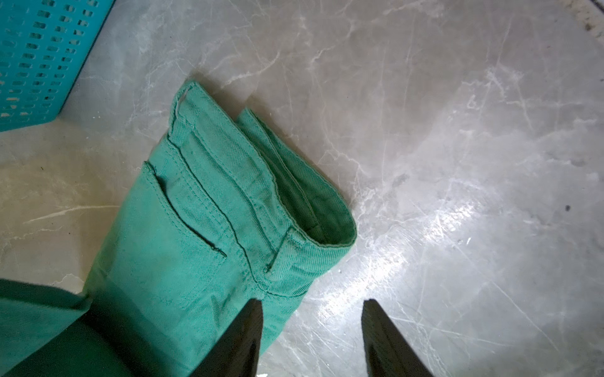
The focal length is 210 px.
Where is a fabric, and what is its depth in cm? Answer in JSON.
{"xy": [233, 224], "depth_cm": 18.7}
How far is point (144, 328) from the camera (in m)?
0.269
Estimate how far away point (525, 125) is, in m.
0.135
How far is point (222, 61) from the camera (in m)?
0.182
